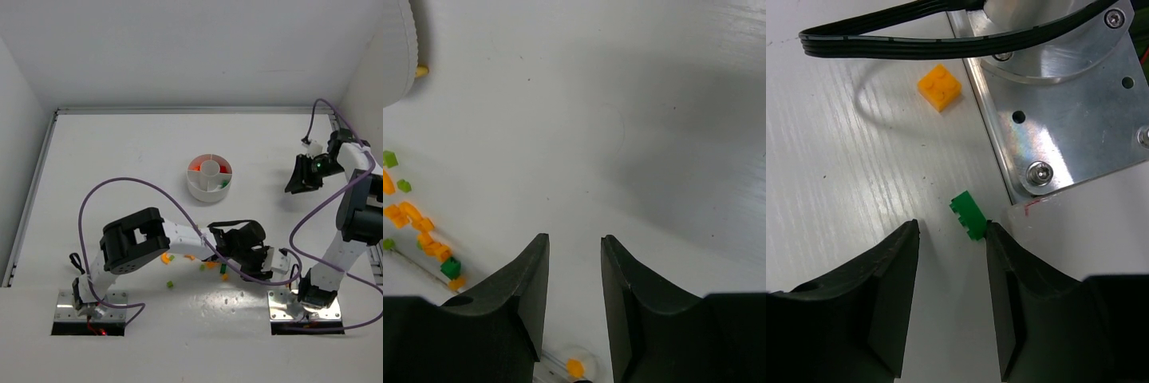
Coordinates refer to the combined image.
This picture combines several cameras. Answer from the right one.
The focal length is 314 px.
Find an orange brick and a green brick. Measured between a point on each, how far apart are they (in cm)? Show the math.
Orange brick: at (939, 86), depth ≈ 15.5 cm
Green brick: at (968, 214), depth ≈ 15.6 cm
Gap in the image plane ≈ 6.5 cm
Depth gap = 15.6 - 15.5 = 0.1 cm
Total distance = sqrt(gap in the image plane^2 + depth gap^2) = sqrt(6.5^2 + 0.1^2) = 6.5 cm
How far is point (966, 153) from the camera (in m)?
0.162
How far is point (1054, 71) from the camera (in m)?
0.148
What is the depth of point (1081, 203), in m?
0.158
